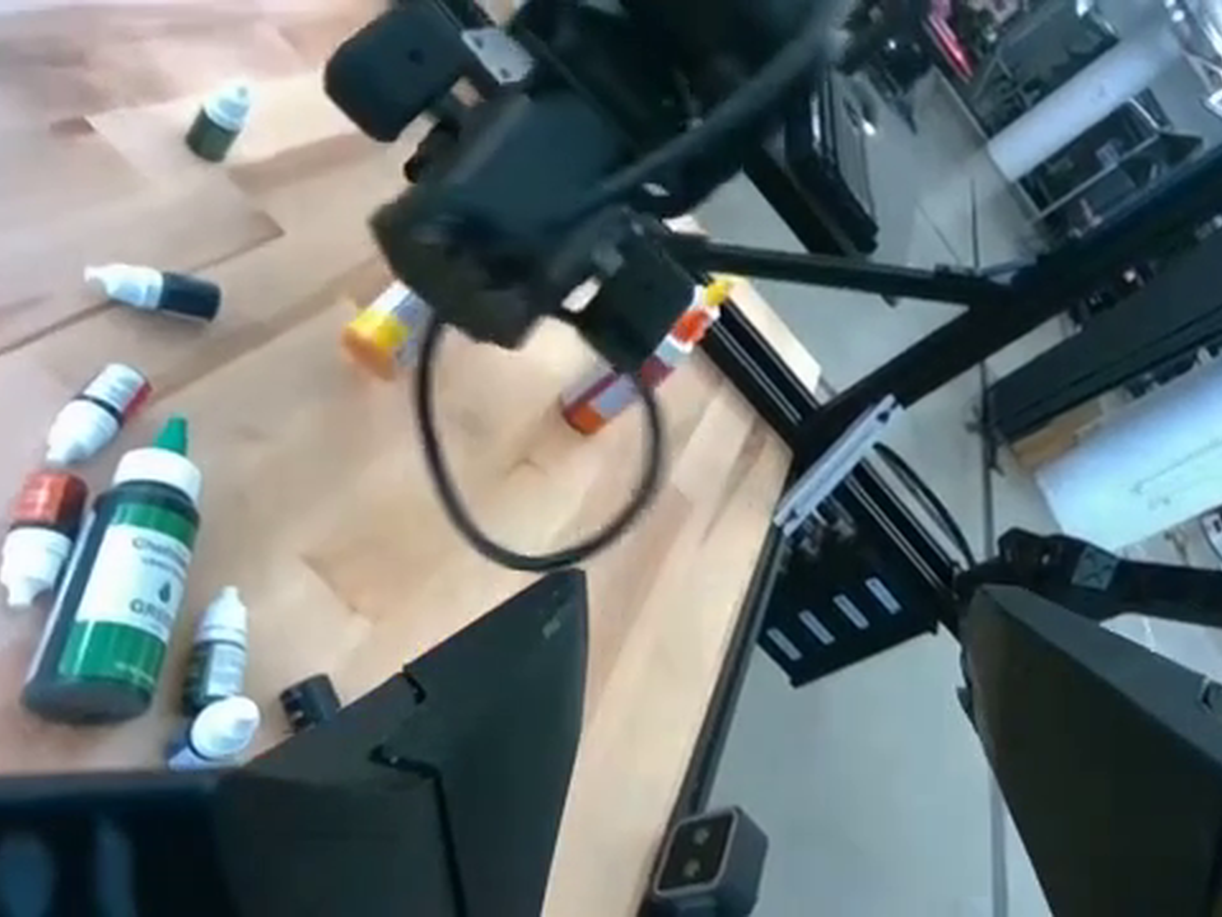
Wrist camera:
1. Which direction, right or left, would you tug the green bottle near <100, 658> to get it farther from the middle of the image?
left
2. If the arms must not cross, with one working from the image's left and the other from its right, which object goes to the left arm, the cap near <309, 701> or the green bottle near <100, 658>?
the green bottle
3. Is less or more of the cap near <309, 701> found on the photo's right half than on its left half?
less
